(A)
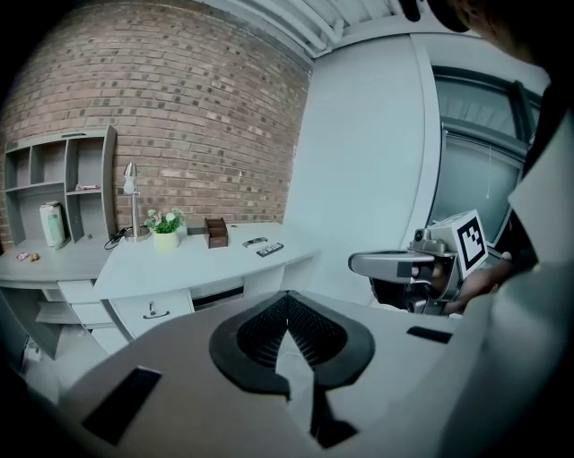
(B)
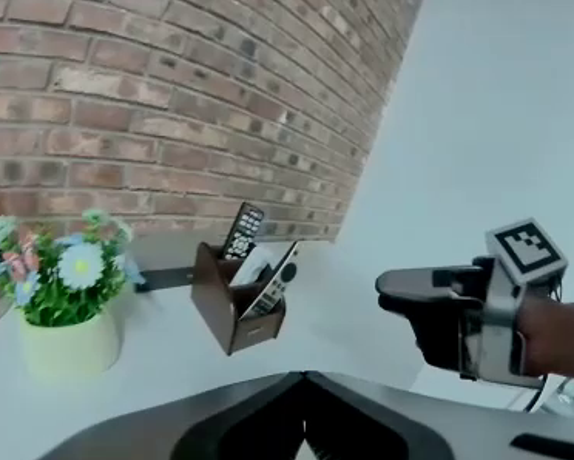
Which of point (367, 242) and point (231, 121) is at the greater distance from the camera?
point (367, 242)
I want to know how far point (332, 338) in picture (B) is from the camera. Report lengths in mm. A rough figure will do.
~421 mm
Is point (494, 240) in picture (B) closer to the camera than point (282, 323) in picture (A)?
no
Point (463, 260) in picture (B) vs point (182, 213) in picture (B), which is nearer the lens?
point (182, 213) in picture (B)
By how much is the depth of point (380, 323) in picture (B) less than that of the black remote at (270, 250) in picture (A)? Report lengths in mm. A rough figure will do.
198 mm
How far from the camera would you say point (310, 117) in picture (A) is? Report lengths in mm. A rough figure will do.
~1095 mm
